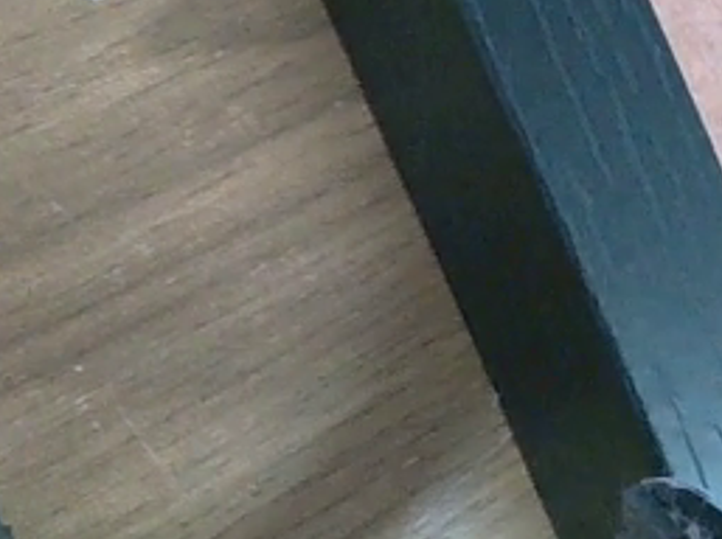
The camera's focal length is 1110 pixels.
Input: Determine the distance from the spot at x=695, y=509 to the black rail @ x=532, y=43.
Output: The distance is about 1.6 in.
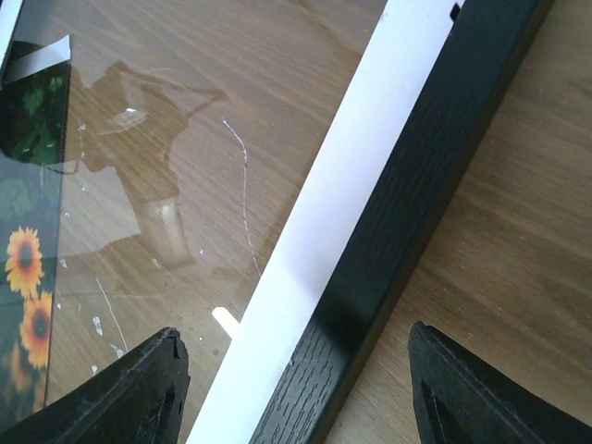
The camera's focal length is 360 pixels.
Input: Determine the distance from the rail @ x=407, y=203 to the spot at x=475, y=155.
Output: The distance is about 1.4 in.
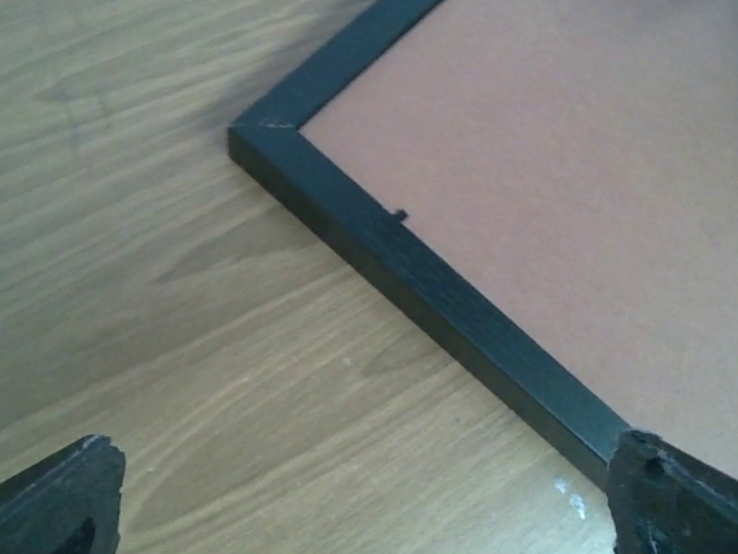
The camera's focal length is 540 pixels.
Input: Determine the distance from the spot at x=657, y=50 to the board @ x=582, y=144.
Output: The distance is about 3.3 in.
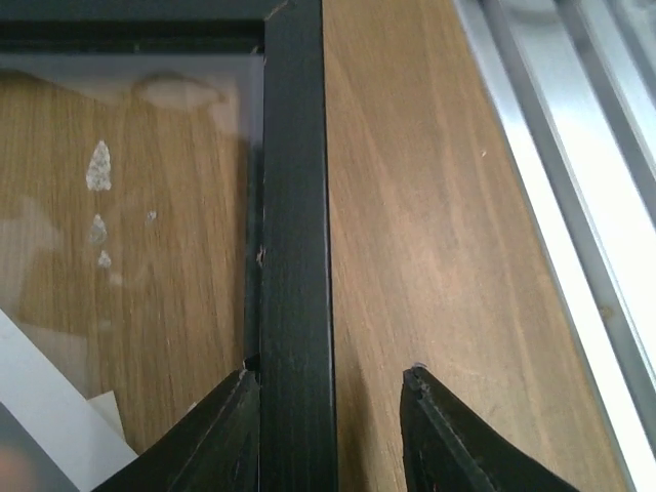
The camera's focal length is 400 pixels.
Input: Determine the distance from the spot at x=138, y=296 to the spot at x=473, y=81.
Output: The distance is about 5.5 in.
